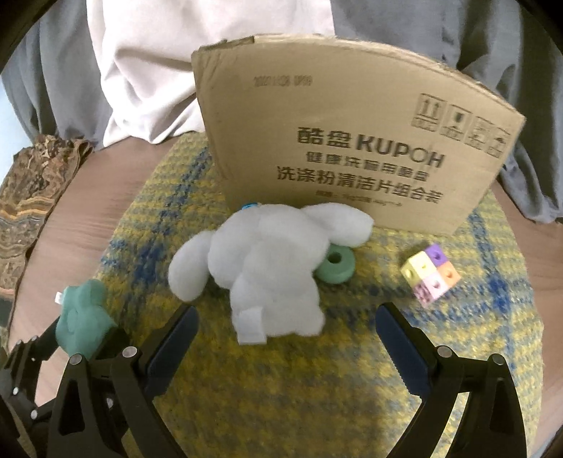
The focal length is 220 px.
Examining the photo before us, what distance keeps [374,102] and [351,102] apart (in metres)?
0.014

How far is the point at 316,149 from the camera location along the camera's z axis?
0.465ft

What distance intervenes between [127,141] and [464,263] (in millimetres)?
613

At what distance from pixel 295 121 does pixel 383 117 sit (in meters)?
0.054

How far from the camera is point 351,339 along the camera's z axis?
0.138 metres

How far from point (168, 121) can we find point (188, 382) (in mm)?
381

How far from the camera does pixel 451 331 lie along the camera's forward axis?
0.129 meters

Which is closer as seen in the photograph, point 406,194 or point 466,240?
point 406,194

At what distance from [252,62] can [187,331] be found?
14.5 centimetres

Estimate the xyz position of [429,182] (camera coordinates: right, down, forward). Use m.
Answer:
(0.111, -0.036, 0.139)

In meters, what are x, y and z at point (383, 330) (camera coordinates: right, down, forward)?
(0.050, 0.049, 0.093)

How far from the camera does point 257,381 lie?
0.123 meters

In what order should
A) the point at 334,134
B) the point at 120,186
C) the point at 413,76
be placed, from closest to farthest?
the point at 413,76 → the point at 334,134 → the point at 120,186

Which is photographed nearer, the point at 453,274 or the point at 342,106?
the point at 342,106

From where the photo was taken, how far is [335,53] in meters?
0.087

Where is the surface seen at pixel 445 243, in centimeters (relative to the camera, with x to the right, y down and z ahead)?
(16.6, 1.2, 18.2)

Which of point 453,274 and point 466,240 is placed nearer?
point 453,274

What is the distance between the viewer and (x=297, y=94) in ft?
0.369

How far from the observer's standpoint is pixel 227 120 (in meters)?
0.133

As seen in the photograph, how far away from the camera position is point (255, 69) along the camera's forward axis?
0.335 ft

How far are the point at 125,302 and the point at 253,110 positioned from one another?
19.0 centimetres

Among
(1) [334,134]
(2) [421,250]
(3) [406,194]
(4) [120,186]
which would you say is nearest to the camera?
(1) [334,134]

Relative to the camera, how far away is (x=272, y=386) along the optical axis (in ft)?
0.397
